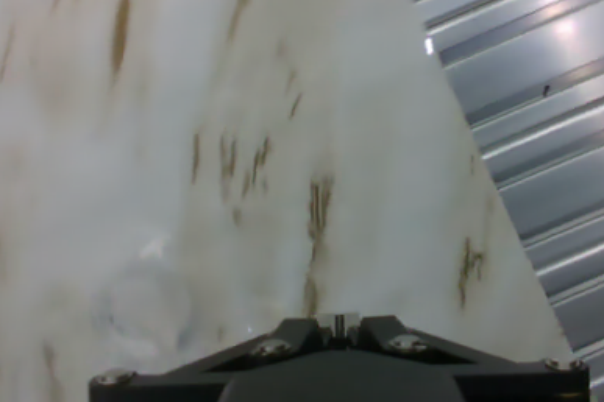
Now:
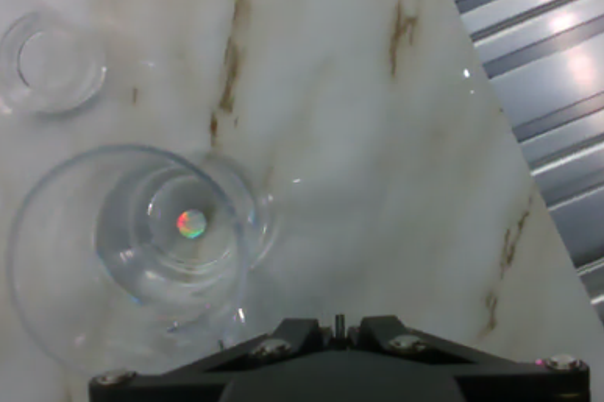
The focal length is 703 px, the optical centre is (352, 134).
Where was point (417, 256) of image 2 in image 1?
out of view
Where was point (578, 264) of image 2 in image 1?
out of view
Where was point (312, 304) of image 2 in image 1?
out of view
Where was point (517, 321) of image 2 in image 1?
out of view
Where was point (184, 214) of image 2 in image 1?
out of view
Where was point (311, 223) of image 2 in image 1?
out of view
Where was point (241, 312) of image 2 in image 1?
out of view
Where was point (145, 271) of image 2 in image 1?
out of view
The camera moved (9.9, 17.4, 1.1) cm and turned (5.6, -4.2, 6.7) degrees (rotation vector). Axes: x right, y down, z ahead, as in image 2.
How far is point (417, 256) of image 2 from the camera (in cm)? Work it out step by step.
Match in image 1: out of view, so can't triangulate
Estimated depth ≈ 40.1 cm
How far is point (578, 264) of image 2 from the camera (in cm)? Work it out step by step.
Match in image 1: out of view, so can't triangulate
Estimated depth ≈ 40.0 cm
